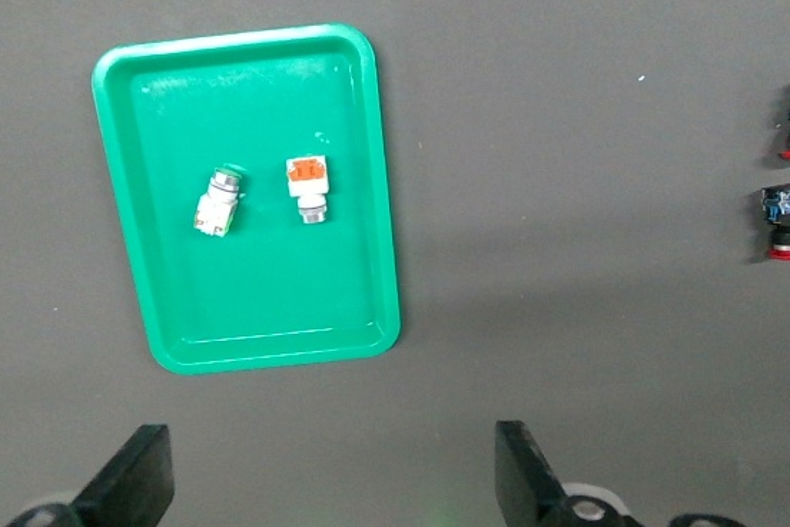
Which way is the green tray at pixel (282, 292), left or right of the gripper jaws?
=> Left
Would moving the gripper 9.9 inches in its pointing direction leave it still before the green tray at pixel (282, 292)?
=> Yes
